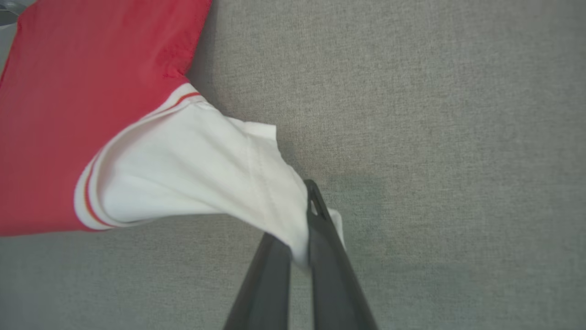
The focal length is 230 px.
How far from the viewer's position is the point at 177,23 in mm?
182

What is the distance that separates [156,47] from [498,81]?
0.836 feet

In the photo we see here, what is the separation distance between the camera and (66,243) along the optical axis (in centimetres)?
21.1

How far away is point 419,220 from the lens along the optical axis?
0.148 metres

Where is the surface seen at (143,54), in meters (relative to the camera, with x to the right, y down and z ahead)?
(-0.126, -0.093, 0.186)

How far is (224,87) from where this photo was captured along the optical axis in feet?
0.592

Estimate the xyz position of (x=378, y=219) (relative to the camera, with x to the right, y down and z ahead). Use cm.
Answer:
(5.9, 3.8, 15.2)

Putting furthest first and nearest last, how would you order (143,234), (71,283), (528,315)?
(71,283) > (143,234) > (528,315)

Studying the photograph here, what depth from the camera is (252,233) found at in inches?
6.65

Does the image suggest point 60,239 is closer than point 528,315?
No

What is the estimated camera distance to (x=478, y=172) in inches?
5.61

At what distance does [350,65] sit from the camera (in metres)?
0.161

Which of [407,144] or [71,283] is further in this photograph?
[71,283]

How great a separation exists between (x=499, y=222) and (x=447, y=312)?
68 mm

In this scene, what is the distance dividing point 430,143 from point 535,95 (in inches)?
2.97

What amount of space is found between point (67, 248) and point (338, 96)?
0.292 m

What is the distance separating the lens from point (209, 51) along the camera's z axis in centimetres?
18.7

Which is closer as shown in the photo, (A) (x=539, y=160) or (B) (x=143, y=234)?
(A) (x=539, y=160)

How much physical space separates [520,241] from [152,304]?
28.3 cm

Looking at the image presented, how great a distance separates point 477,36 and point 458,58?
0.068 feet

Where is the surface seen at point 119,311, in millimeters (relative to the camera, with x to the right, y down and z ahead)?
(-159, 136, 198)

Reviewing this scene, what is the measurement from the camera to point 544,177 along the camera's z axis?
0.446 ft

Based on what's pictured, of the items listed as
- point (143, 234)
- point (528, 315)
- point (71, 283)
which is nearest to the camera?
point (528, 315)
